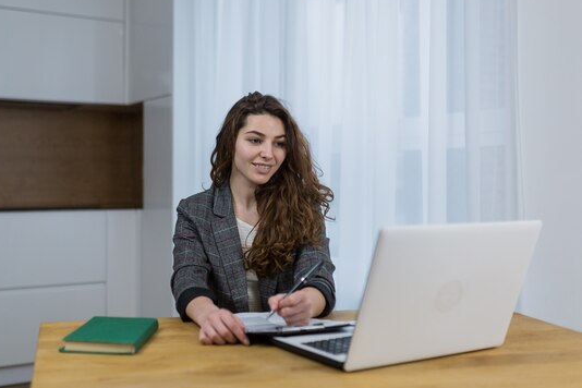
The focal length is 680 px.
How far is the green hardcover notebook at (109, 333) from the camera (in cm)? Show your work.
Opposite edges: (66, 334), (151, 337)
Real span ≈ 16.5 cm
Apparent span = √((151 - 66)² + (337 - 334)²) = 85 px
Distance = focal length × real span / apparent span = 680 × 16.5 / 85 = 132.0 cm
